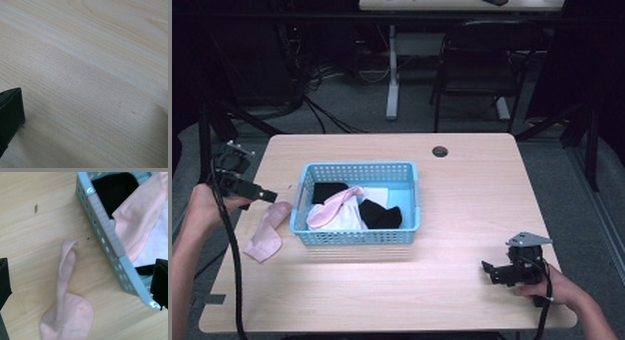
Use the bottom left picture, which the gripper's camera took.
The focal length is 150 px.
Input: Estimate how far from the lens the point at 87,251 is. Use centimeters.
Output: Measured from the camera, the point at 87,251 is 25.2 cm away.
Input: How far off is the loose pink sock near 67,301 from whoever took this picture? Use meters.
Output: Looking through the camera, the loose pink sock near 67,301 is about 0.235 m away.
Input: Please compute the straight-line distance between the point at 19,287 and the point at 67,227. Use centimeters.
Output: A straight line from the point at 19,287 to the point at 67,227 would be 12.5 cm long.
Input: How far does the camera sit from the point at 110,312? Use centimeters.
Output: The point at 110,312 is at a depth of 24.2 cm.
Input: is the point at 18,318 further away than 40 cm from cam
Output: no
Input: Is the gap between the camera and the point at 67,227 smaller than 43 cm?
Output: yes
